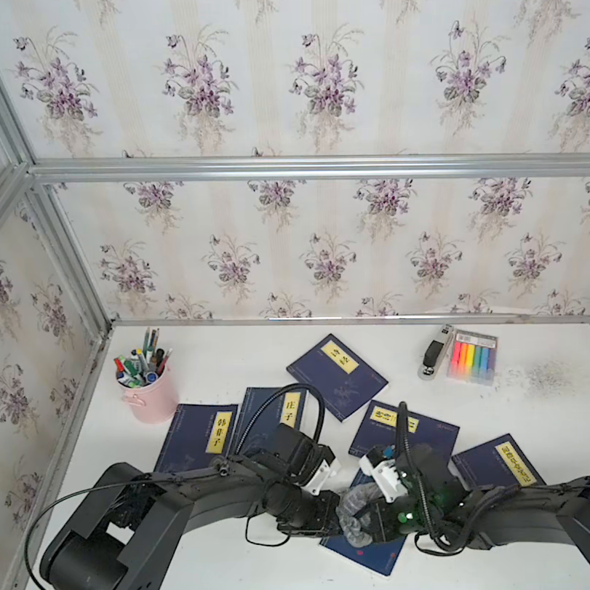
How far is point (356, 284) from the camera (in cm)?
122.2
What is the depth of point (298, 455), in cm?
78.8
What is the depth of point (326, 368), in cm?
113.9
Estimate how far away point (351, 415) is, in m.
1.059
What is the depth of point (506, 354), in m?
1.181
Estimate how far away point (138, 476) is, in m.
0.524
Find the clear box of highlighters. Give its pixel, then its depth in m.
(473, 356), 1.159 m
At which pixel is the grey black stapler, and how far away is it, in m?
(434, 359), 1.101 m
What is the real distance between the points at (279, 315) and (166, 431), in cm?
39.0
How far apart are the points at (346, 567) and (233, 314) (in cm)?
65.6
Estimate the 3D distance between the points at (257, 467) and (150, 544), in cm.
26.0
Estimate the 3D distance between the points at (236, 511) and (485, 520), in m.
0.306
